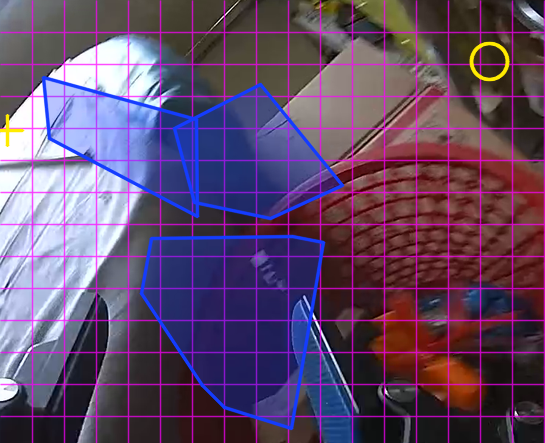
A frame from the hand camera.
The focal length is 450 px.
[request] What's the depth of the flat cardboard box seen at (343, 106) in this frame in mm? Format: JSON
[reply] {"value_mm": 491}
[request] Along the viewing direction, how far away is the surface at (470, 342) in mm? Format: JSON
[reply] {"value_mm": 238}
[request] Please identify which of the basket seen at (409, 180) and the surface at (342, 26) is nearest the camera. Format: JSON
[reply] {"value": "basket seen at (409, 180)"}
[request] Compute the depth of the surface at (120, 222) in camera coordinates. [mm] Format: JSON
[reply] {"value_mm": 285}
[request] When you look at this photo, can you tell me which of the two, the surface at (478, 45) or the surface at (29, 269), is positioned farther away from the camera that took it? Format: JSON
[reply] {"value": "surface at (478, 45)"}
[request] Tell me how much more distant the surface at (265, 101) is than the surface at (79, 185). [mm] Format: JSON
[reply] {"value_mm": 947}
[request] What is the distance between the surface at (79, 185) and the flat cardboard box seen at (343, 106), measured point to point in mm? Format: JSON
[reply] {"value_mm": 292}
